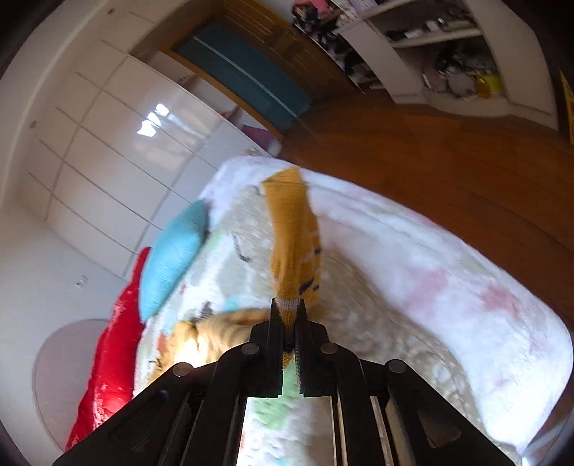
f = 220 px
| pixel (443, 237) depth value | 0.6 feet. |
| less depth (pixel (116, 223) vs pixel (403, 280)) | Pixel (403, 280). |
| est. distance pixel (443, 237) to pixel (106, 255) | 9.1 feet. |
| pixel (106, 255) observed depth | 6.3 feet. |
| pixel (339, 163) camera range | 4.4 feet. |
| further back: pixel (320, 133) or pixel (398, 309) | Pixel (320, 133). |
